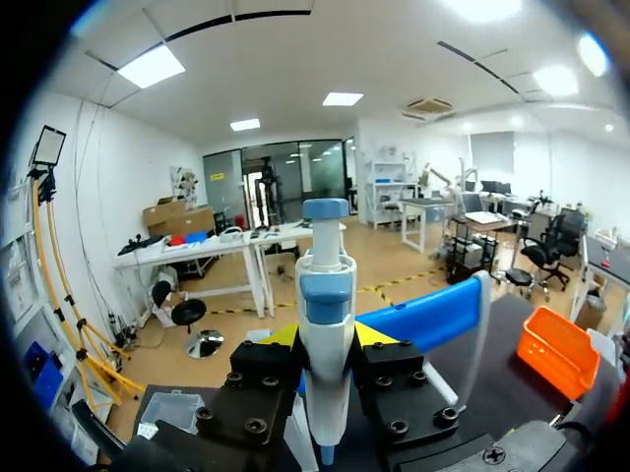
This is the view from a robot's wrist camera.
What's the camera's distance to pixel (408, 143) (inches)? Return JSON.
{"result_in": 170.2}

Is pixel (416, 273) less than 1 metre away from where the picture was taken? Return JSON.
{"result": false}

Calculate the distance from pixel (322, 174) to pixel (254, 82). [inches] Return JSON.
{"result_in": 145.1}

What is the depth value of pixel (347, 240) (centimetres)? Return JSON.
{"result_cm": 383.3}

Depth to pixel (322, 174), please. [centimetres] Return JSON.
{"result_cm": 561.5}

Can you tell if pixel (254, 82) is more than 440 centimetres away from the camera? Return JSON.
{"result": false}

